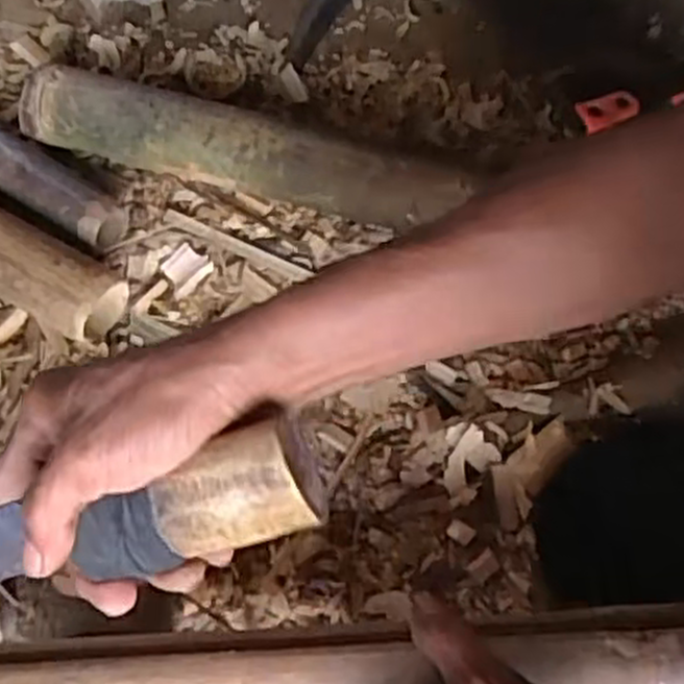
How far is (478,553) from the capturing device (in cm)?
55.5

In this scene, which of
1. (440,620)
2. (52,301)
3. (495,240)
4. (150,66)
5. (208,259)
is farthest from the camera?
(150,66)

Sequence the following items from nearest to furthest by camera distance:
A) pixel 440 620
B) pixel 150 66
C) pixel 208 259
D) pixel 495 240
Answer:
pixel 495 240
pixel 440 620
pixel 208 259
pixel 150 66

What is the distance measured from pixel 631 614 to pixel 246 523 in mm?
261

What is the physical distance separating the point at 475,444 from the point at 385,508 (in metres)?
0.072

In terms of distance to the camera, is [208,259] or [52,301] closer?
[52,301]

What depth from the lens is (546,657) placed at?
0.475m

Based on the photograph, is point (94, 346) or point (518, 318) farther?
point (94, 346)

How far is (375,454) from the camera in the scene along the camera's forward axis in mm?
580

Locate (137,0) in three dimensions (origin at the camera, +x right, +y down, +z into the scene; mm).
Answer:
(-190, -317, 719)

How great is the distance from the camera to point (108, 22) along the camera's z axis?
0.705 metres

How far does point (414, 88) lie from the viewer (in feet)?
2.305

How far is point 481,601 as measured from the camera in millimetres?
547

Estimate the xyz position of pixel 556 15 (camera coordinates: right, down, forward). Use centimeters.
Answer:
(19.4, -30.0, 74.4)

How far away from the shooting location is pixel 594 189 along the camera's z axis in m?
0.359

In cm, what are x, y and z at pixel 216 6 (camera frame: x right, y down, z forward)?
(-11.7, -31.4, 73.1)

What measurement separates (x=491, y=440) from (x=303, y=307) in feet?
0.838

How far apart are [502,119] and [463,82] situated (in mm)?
49

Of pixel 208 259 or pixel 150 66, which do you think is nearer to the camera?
pixel 208 259

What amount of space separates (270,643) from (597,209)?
27.6 cm

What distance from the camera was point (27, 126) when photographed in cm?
62.7

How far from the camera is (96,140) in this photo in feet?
2.019

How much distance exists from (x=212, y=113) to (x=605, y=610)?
16.34 inches
